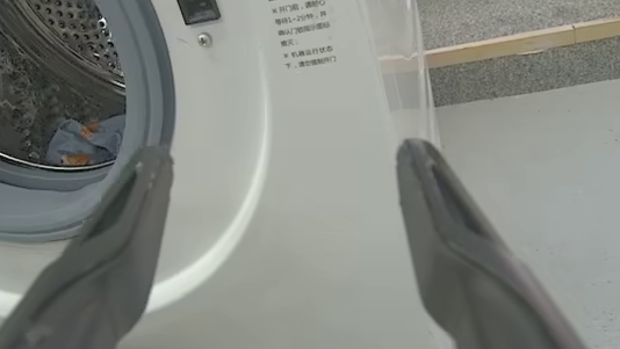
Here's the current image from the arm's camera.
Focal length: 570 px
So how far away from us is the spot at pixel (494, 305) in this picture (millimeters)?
roughly 78 mm
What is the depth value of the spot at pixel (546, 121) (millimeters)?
roughly 975 mm
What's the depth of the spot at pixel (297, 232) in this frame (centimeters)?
roughly 39.4 cm
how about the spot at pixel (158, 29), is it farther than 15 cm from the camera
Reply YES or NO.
YES
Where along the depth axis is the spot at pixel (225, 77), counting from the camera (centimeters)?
roughly 34.6 cm
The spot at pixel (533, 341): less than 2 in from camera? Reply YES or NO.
NO
